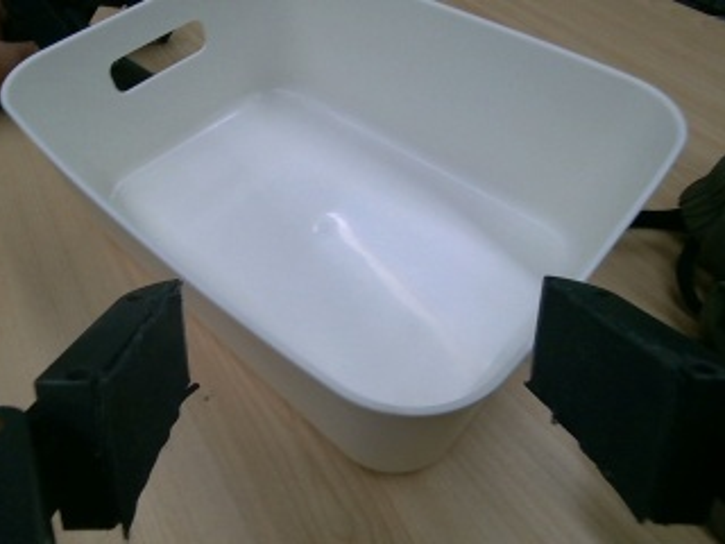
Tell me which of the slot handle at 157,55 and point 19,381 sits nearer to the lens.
point 19,381
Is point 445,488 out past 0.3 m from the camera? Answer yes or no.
no
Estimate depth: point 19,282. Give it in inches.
10.7 in
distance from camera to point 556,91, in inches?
10.1 in
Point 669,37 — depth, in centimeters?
42.4 cm
